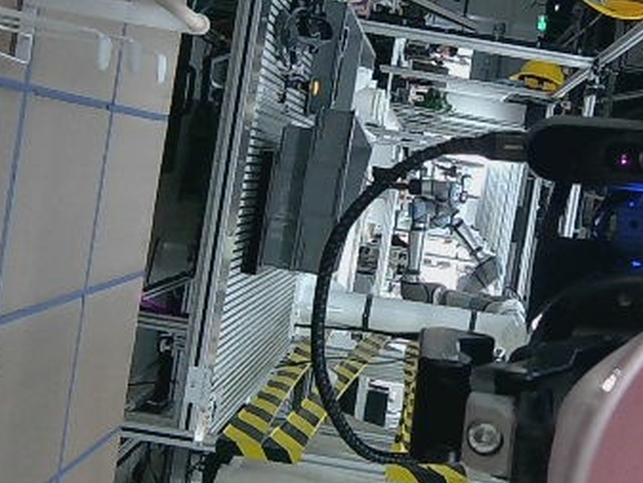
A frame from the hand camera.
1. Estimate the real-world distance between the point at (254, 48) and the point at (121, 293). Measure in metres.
0.81 m
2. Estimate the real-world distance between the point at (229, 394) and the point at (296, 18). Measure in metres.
0.94 m
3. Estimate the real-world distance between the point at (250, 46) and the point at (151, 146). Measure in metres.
0.66 m
